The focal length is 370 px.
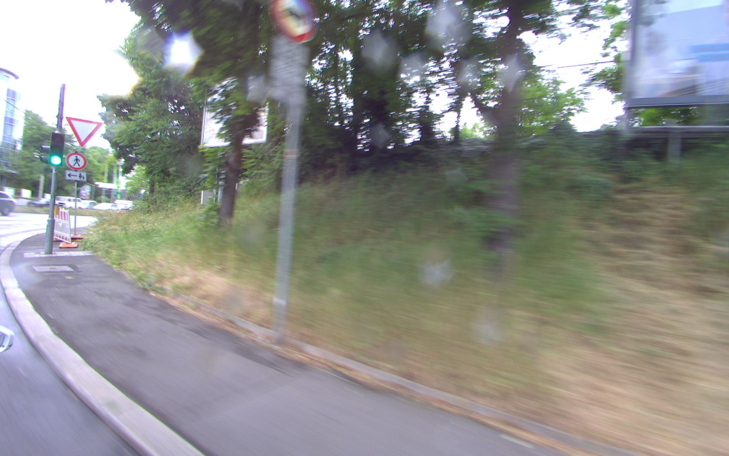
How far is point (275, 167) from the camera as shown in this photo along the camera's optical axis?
40.5 feet

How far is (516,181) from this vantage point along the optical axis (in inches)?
187

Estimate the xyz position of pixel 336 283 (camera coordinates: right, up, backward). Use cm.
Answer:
(-40, -59, -512)

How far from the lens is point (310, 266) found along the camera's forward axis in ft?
20.9

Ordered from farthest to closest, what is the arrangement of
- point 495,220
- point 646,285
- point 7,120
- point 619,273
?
point 7,120 → point 619,273 → point 646,285 → point 495,220

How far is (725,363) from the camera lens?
3512 mm

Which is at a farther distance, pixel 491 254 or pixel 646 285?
pixel 646 285

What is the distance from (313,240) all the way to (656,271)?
19.4ft

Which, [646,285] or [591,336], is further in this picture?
[646,285]

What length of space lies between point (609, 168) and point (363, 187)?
563cm

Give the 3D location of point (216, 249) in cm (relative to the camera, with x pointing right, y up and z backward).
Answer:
(-287, -21, -718)

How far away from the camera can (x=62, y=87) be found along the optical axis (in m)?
9.73

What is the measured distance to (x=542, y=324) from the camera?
3.90 meters

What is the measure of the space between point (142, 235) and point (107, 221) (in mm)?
6176

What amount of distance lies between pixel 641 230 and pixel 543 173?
5.98 feet

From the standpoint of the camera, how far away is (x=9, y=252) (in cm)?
979

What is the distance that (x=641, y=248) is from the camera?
6.05m

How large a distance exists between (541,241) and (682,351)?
2026mm

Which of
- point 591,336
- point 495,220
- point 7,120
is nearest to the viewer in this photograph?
point 591,336

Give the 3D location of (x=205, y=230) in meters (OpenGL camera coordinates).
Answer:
(-3.50, 0.16, -8.18)

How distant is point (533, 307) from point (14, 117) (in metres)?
72.8

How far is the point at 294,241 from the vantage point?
650 centimetres

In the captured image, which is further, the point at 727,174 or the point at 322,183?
the point at 322,183
